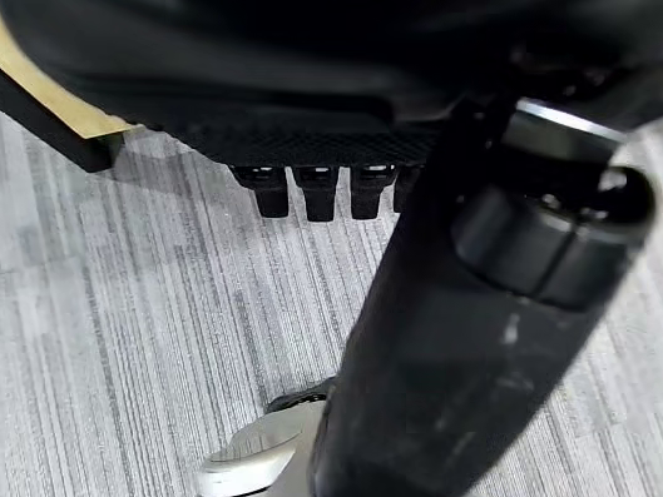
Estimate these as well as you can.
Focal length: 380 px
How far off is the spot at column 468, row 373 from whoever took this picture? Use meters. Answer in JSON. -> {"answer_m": 0.059}
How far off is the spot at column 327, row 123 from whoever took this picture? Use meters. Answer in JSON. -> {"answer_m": 0.076}
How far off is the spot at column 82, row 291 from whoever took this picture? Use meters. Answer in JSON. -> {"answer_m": 0.597}
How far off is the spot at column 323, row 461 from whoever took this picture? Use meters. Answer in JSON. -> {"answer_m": 0.089}
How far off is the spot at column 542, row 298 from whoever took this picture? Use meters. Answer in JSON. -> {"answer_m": 0.052}
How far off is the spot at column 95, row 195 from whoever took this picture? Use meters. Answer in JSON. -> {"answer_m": 0.627}
